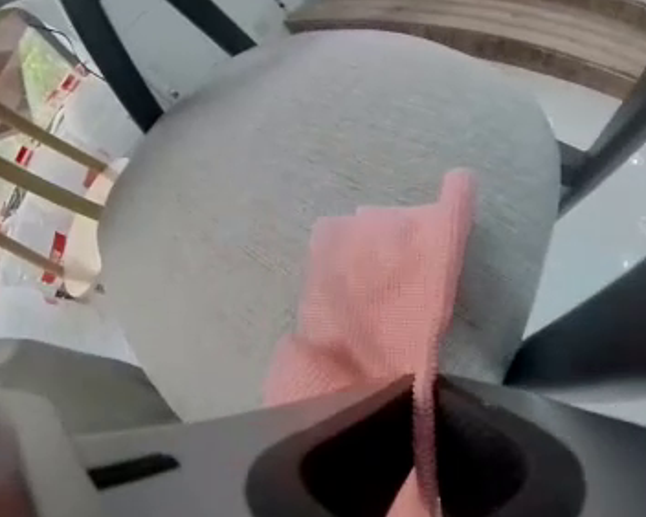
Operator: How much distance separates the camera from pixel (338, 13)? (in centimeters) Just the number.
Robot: 91.4
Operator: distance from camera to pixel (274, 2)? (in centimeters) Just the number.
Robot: 98.3
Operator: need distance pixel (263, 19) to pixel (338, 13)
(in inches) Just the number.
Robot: 12.8
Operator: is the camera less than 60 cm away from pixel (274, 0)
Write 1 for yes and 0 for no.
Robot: 0
